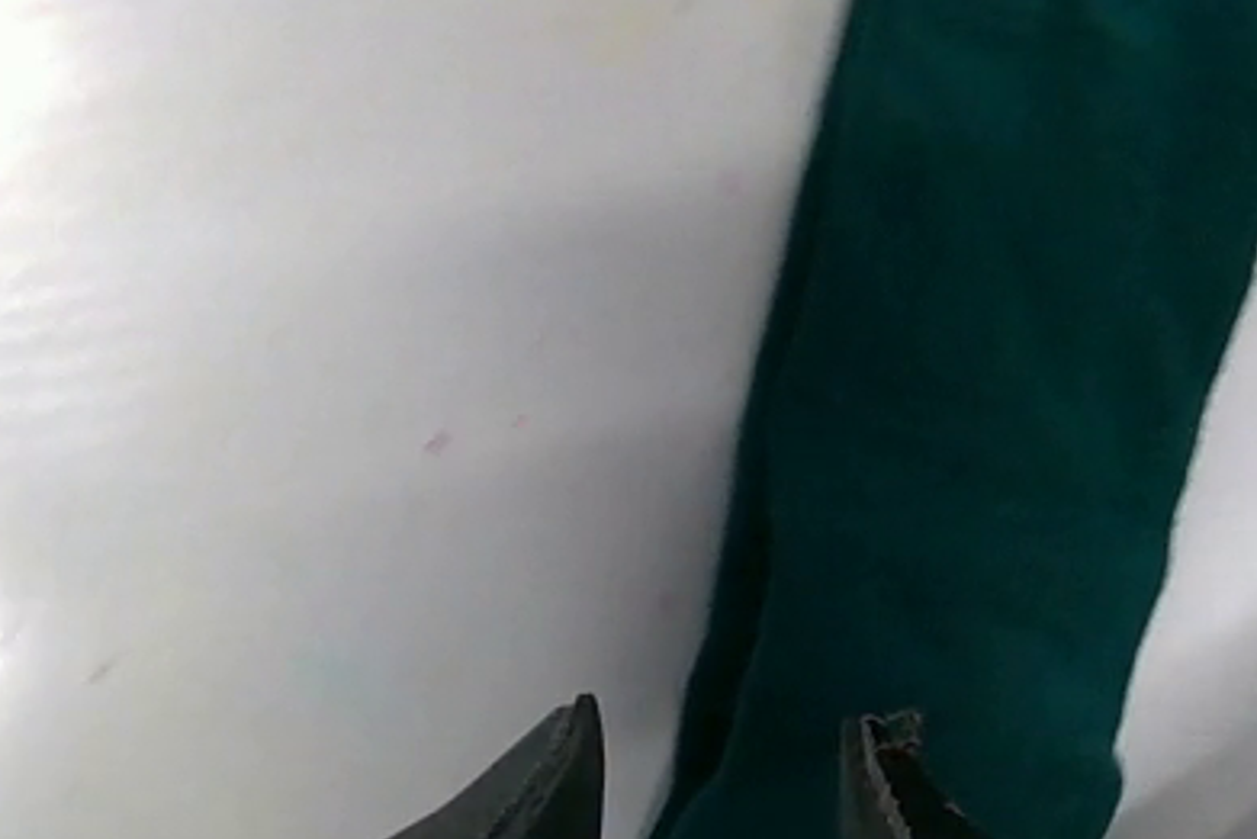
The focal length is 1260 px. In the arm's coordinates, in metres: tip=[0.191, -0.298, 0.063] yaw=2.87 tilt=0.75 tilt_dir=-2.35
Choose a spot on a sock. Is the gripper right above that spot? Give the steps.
Sock: at (1056, 123)
Going straight down, the gripper lands at: (590, 623)
Error right in the picture ≈ 0.077 m
Error up in the picture ≈ 0.078 m
Picture right, in the arm's axes = (cos(yaw), sin(yaw)) = (cos(2.87), sin(2.87)) = (-0.963, 0.268)
Picture up, in the arm's axes = (-sin(yaw), cos(yaw)) = (-0.268, -0.963)
Move = error right * picture right + error up * picture up = 0.077 * (-0.963, 0.268) + 0.078 * (-0.268, -0.963) = (-0.095, -0.054) m
Target = tip + move = (0.191, -0.298) + (-0.095, -0.054) = (0.096, -0.352) m
Length of the move = sqrt((-0.095)^2 + (-0.054)^2) = 0.109 m
Lined up (within 0.02 m)? 0.109 >= 0.02, so no
